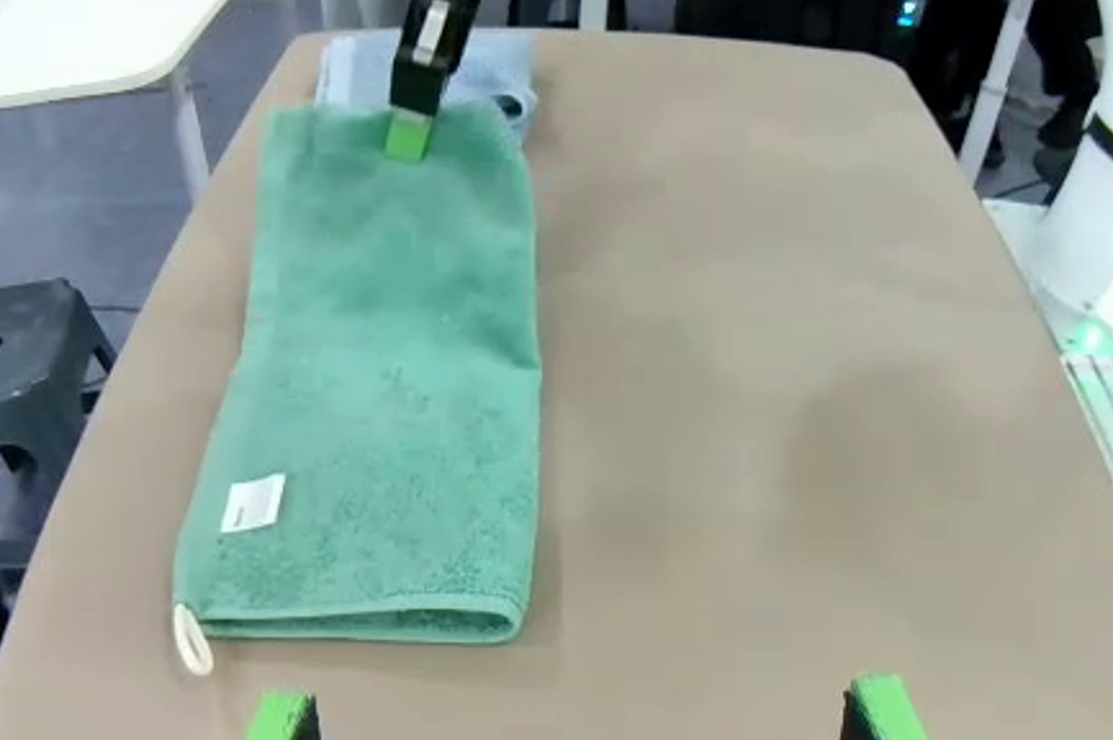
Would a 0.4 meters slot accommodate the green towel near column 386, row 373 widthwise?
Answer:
yes
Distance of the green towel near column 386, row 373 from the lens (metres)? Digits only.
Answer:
0.49
